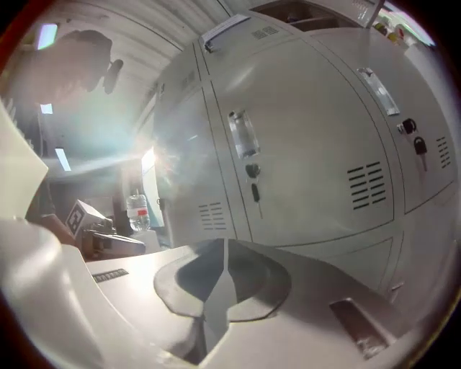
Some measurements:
1. Teleop here, how wide is the slim pull handle so I can set the jaws? Say it as you would aloud.
Four centimetres
2. distance the key at pixel (x=253, y=186) and the slim pull handle at pixel (x=244, y=135)
Say it as you would aloud.
Ten centimetres
